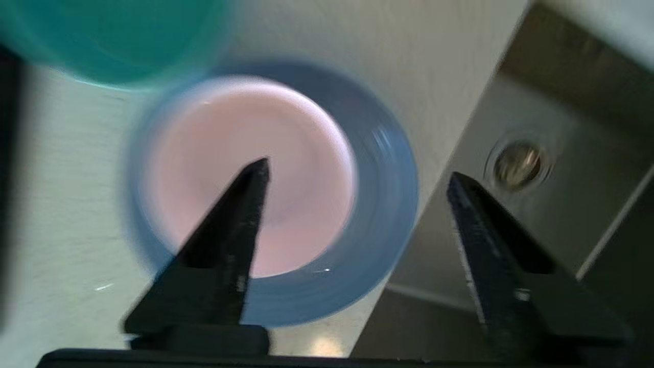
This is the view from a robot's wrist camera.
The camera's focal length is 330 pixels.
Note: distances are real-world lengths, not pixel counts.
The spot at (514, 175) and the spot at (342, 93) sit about 17 in from each other.
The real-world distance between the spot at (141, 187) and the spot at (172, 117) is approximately 2 in.
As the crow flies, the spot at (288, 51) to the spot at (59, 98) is 6 in.
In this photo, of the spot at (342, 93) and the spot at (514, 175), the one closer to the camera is the spot at (342, 93).
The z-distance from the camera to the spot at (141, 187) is 9 in.
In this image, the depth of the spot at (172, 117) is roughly 9 in.
